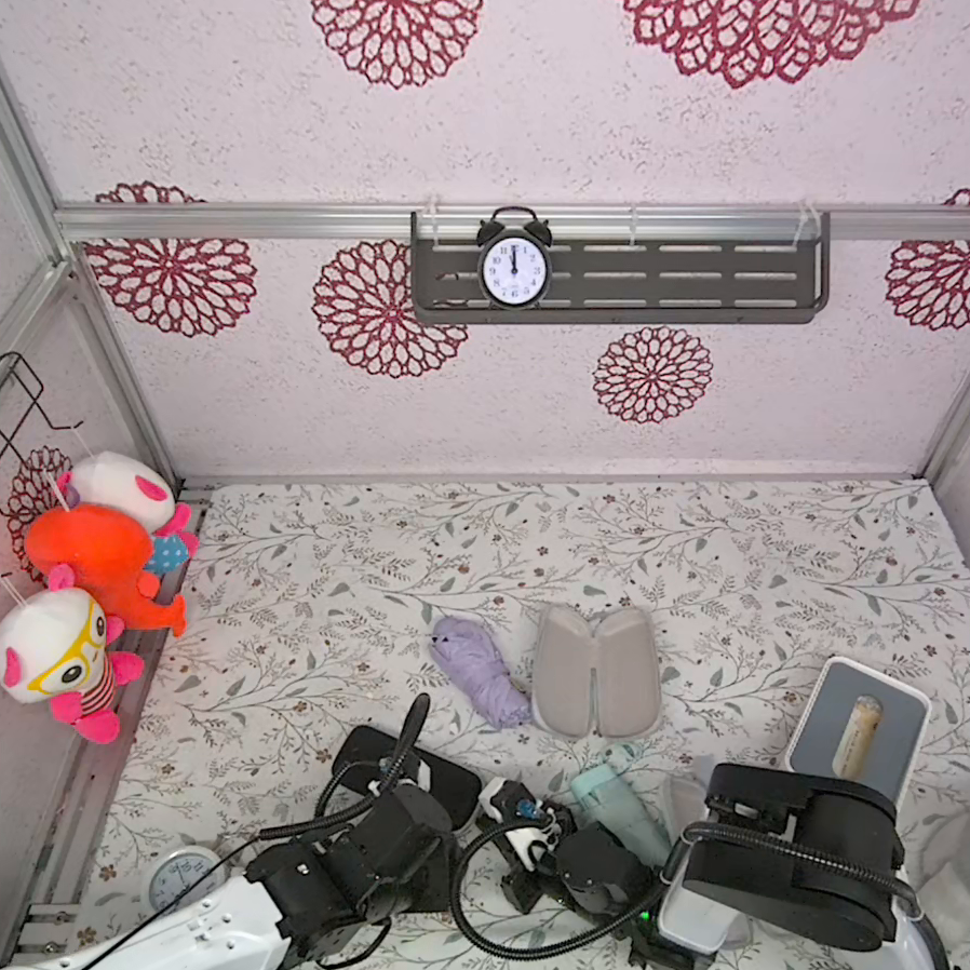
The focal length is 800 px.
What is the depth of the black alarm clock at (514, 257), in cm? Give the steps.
Actual size ≈ 12.6 cm
Endpoints: (514, 203), (514, 311)
Size in pixels = 311 - 203 = 108 px
Depth = focal length · actual size / size in pixels = 800 · 12.6 / 108 = 93.3 cm
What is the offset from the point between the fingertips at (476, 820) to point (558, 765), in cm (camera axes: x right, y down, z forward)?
9.4, -4.7, 5.4
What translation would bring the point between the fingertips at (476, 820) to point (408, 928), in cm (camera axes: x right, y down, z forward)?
-6.7, 9.2, -6.1
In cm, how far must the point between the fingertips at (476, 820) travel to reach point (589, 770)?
14.0
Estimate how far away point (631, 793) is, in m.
0.905
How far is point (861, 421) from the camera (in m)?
1.217
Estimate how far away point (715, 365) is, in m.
1.140
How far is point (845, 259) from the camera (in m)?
1.012
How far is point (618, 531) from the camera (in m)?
1.178
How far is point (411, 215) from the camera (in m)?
0.913
